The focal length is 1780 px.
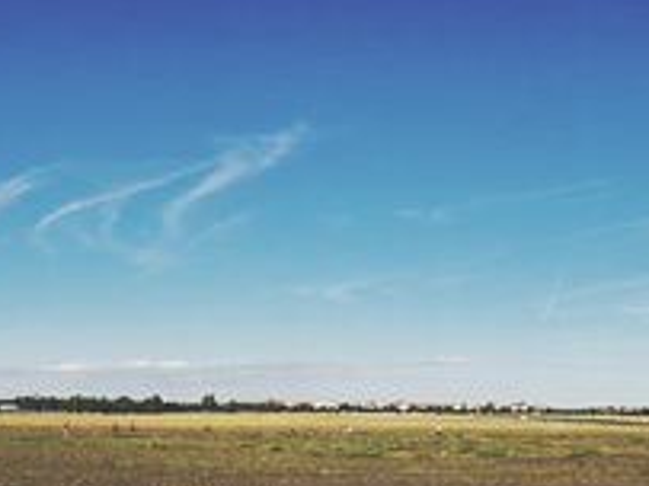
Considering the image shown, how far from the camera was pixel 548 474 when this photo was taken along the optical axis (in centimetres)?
4648

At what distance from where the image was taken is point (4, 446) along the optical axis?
248 feet

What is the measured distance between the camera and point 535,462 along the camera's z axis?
187 ft

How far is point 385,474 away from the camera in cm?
4664

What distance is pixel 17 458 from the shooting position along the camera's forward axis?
58.6 meters
